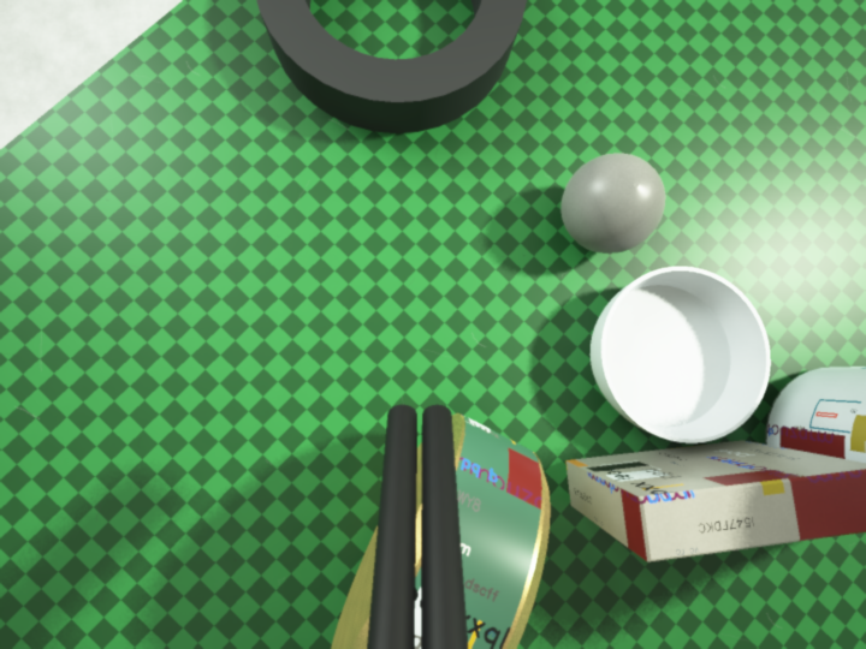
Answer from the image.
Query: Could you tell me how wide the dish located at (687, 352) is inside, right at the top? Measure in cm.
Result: 7 cm
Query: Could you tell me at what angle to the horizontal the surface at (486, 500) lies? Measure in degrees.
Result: 40 deg
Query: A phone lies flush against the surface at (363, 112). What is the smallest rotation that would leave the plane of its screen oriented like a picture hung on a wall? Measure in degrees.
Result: 0 deg
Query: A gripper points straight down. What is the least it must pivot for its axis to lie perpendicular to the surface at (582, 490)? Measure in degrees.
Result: 90 deg
